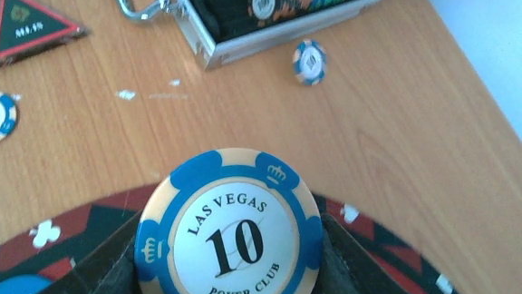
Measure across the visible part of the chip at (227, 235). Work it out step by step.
Actual size: about 3.9 cm
Edge pixels: (136, 235), (322, 235)
Size in the image = 322 - 136 = 186 px
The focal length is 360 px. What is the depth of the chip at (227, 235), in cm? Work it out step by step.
Depth = focal length * actual size / size in the image = 360 * 3.9 / 186 = 7.5 cm
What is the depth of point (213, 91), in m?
0.283
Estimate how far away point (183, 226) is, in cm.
6.8
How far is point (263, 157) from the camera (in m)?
0.074
